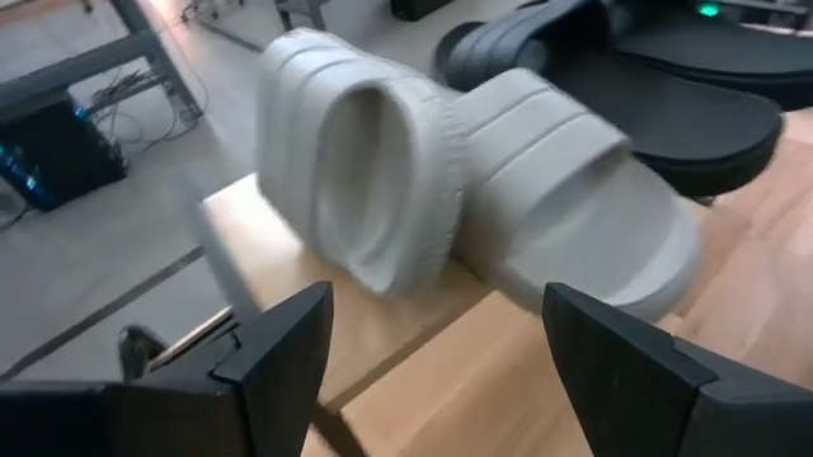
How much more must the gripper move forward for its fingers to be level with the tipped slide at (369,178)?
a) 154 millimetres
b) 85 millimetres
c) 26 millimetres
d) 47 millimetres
b
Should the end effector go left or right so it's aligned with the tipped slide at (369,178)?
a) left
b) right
a
